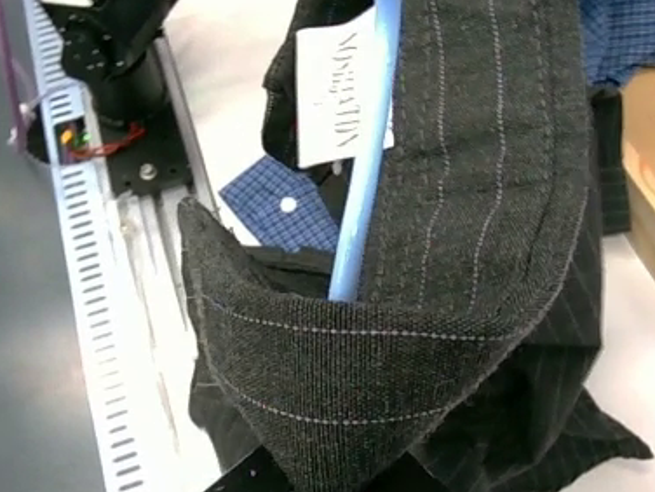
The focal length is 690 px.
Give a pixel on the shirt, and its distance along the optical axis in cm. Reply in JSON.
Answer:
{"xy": [464, 140], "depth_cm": 13.1}

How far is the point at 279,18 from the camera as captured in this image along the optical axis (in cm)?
70.1

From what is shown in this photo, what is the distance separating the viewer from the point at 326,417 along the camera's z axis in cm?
8.6

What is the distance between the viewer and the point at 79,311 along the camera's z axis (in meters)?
0.545

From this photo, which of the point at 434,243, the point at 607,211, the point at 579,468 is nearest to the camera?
the point at 434,243

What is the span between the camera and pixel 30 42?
27.73 inches

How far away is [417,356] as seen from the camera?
8.4cm

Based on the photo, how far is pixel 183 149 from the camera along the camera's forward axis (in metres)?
0.613

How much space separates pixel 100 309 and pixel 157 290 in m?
0.047

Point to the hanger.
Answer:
(368,157)

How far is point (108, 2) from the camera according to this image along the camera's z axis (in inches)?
20.20

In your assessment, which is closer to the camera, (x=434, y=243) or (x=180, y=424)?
(x=434, y=243)

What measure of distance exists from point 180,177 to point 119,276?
0.101 m

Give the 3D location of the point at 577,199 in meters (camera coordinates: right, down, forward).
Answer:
(0.041, -0.008, 0.112)

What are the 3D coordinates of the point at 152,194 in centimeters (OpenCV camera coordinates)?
(-15.0, -4.3, 59.7)

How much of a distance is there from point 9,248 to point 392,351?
0.566 metres

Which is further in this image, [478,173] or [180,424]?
[180,424]

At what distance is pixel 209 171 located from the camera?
609mm

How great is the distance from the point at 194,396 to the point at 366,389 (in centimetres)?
43.1
